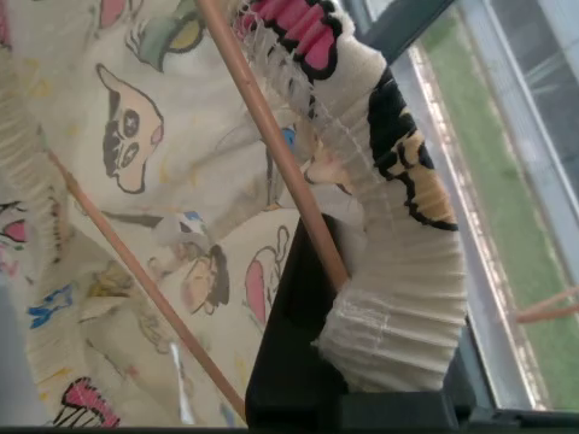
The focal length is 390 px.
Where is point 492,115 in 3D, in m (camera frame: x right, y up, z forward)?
(0.659, 0.331, 1.239)

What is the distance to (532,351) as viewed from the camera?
114.6 centimetres

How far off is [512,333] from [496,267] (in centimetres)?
21.0

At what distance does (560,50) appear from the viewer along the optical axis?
3.503 ft

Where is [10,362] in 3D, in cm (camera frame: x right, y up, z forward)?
(-41.1, -21.4, 58.1)

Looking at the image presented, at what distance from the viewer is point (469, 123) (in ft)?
4.28

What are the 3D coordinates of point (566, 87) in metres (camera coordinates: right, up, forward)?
(0.774, 0.362, 1.055)

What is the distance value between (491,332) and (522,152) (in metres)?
0.58

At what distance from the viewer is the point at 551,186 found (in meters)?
1.09

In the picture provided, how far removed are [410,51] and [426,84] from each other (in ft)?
0.53

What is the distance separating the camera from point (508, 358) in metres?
1.21

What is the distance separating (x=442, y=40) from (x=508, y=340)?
1.06m

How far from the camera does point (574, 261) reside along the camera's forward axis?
1.04m

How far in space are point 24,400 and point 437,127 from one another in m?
1.39

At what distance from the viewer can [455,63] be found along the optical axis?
135.1cm

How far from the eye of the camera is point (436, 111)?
1.42m

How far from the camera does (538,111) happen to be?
3.668ft
